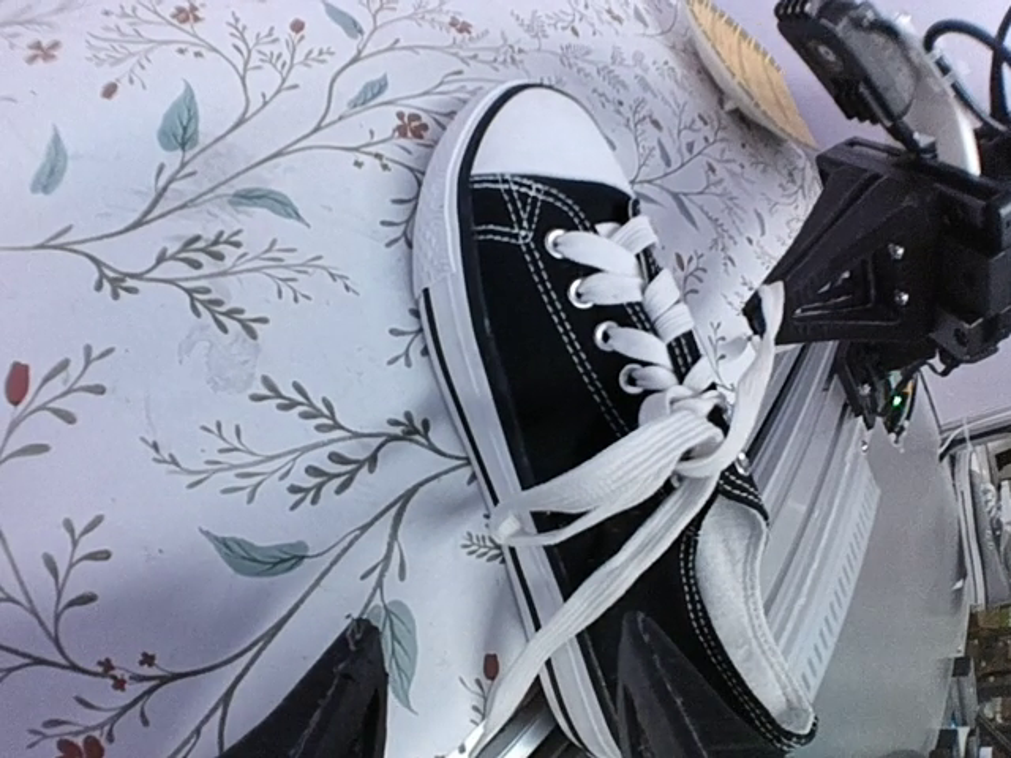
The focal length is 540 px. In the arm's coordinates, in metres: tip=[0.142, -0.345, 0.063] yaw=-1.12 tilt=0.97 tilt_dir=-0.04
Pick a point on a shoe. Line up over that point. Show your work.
Shoe: pixel (588, 409)
Spot straight below the gripper: (387, 619)
Offset right in the image ≈ 0.049 m
Offset up in the image ≈ 0.062 m
Image right, in the arm's axes = (cos(yaw), sin(yaw)) = (cos(-1.12), sin(-1.12)) = (0.436, -0.900)
Image up, in the arm's axes = (-sin(yaw), cos(yaw)) = (0.900, 0.436)
Move = offset right × image right + offset up × image up = 0.049 × (0.436, -0.900) + 0.062 × (0.900, 0.436) = (0.077, -0.017) m
Target = tip + move = (0.142, -0.345) + (0.077, -0.017) = (0.219, -0.362) m
Length of the move = √(0.077² + (-0.017)²) = 0.079 m
Lined up before moving (within 0.02 m)? 0.079 ≥ 0.02, so no
